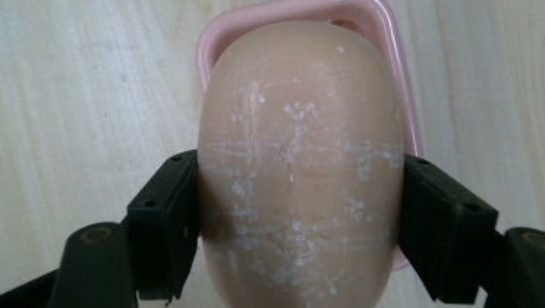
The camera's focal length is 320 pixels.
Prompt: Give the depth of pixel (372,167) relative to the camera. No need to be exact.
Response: Somewhere near 3 inches.

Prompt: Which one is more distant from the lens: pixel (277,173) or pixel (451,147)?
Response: I'd go with pixel (451,147).

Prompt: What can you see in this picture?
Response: A smooth, rounded tan object that looks like a bar of soap, with whitish scuff marks, sits between my two black gripper fingers, with a pink dish beneath it on a pale surface.

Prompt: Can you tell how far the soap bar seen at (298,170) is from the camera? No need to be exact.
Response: 3 inches from the camera.

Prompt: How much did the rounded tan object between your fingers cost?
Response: I can't tell its price from a photo.

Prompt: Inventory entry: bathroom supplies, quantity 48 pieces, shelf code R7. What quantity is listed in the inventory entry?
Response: 48 pieces.

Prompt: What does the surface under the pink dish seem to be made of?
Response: Wood, or a wood-look laminate.

